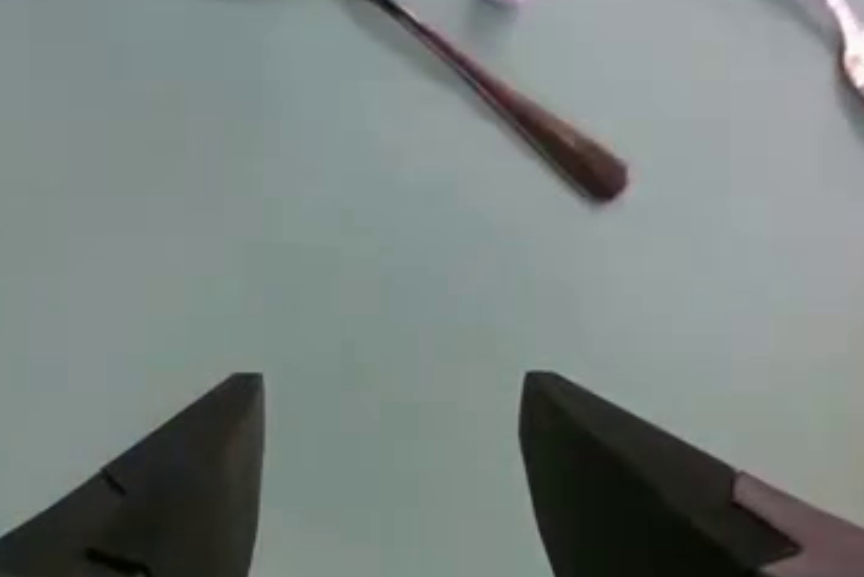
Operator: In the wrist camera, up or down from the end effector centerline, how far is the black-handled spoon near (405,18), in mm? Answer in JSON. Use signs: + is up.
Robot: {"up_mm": 45}
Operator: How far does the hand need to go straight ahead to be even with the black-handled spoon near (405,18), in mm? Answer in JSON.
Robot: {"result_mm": 177}
